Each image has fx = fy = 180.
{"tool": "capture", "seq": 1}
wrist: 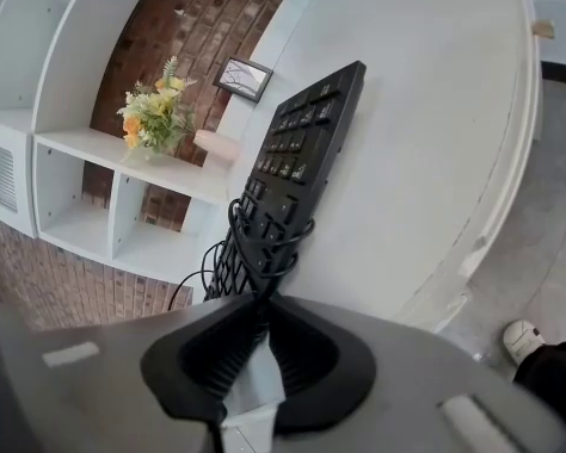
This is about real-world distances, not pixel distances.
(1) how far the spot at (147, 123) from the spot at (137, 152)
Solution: Going straight from the spot at (147, 123) to the spot at (137, 152) covers 0.092 meters.
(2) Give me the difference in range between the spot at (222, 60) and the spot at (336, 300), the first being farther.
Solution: From the viewpoint, the spot at (222, 60) is farther than the spot at (336, 300) by approximately 0.314 meters.
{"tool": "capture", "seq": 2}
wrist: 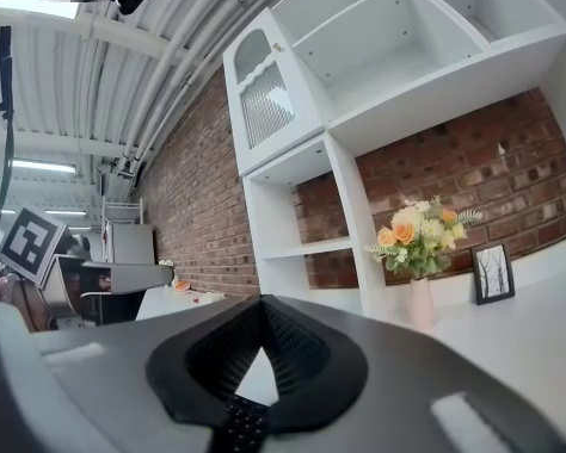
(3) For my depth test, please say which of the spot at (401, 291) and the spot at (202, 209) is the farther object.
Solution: For the spot at (401, 291) versus the spot at (202, 209), the deeper object is the spot at (202, 209).
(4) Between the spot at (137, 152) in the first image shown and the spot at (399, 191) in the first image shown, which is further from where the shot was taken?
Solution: Depth comparison of the spot at (399, 191) in the first image shown and the spot at (137, 152) in the first image shown: the farther is the spot at (137, 152) in the first image shown.
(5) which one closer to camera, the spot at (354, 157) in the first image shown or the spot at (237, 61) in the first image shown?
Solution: Measured from the camera, the closer of the spot at (354, 157) in the first image shown and the spot at (237, 61) in the first image shown is the spot at (354, 157) in the first image shown.
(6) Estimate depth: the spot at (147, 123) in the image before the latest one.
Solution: The picture puts the spot at (147, 123) in the image before the latest one at a depth of 0.253 meters.
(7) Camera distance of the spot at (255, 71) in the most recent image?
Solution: Along the camera's viewing axis, the spot at (255, 71) in the most recent image is 0.451 meters out.
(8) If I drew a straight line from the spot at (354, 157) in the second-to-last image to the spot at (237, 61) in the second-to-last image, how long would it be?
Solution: Straight-line distance, the spot at (354, 157) in the second-to-last image to the spot at (237, 61) in the second-to-last image: 0.521 meters.
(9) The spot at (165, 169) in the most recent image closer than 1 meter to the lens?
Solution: no
